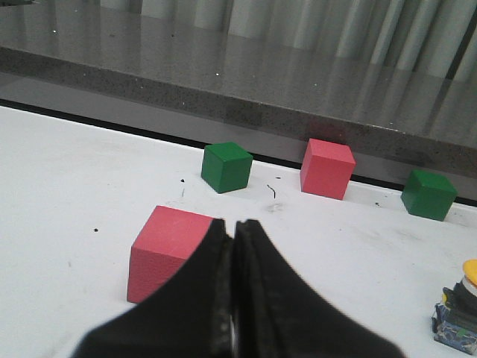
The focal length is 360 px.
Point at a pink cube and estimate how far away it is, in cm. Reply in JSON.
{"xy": [329, 164], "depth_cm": 49.6}
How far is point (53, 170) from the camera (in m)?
0.46
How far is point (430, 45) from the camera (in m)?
1.08
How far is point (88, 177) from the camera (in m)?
0.46
